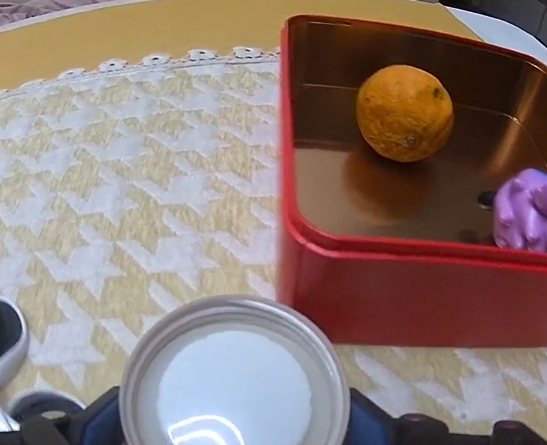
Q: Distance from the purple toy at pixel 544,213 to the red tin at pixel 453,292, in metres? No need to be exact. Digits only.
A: 0.06
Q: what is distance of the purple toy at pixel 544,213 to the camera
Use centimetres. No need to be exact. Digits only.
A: 16
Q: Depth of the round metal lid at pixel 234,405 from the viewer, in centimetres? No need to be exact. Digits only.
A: 11
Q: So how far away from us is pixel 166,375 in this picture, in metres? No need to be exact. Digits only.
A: 0.12
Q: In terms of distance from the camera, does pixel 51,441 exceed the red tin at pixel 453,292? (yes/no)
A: no
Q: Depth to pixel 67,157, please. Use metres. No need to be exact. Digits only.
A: 0.25
